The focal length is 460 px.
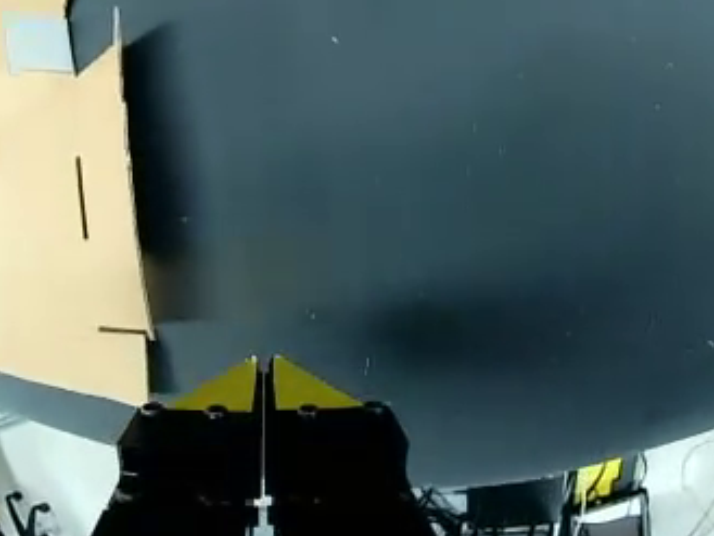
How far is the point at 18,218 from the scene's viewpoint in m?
0.233

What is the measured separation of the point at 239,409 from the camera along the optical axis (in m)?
0.087

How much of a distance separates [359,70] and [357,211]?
49 mm

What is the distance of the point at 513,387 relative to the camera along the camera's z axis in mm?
148

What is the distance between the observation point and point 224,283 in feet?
0.590

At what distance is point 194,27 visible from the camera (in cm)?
16.5

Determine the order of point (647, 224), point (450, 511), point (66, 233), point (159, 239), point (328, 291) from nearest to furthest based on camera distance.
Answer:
point (647, 224)
point (328, 291)
point (159, 239)
point (66, 233)
point (450, 511)

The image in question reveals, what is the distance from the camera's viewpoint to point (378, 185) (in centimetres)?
15.2

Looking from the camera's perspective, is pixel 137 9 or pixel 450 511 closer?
pixel 137 9

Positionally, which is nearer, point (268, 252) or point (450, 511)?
point (268, 252)

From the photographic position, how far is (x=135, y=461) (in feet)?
0.226

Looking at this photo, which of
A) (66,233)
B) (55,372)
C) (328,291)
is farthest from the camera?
(55,372)

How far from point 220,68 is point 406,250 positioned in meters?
0.103

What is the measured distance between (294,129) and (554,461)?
156 mm

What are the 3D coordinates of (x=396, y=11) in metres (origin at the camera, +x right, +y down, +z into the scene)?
(0.017, -0.086, 0.139)

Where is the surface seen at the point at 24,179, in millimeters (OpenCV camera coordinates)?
(-203, -50, 224)

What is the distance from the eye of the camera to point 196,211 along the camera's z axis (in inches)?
7.06

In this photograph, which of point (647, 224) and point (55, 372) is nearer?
point (647, 224)

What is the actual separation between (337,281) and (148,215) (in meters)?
0.094

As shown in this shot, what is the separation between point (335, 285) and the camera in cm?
16.4

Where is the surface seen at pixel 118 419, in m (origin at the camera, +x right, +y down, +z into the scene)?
(-0.129, 0.090, 0.223)

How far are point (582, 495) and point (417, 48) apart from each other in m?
0.992
